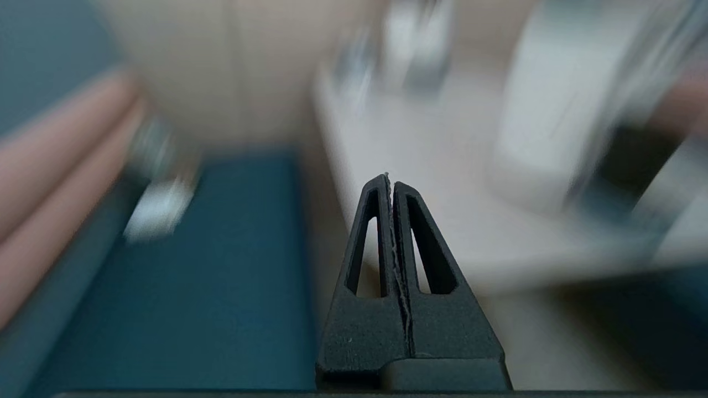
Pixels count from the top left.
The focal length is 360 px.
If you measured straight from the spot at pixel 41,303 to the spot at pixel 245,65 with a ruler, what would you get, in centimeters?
97.1 centimeters

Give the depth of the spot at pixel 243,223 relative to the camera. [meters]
1.078 meters

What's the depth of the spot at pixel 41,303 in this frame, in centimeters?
72.6 centimeters

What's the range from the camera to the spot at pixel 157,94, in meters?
1.331 meters

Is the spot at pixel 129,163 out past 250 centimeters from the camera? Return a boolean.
False

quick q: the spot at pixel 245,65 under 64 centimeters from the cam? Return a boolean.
False

